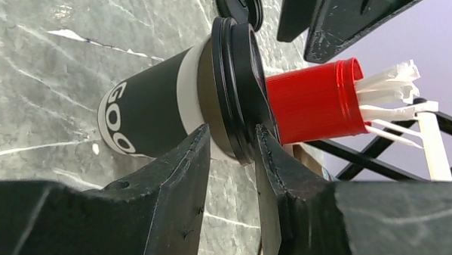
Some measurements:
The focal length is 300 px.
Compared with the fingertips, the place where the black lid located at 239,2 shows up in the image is higher.
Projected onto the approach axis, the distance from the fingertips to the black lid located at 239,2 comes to 31 centimetres.
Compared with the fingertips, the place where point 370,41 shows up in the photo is higher.
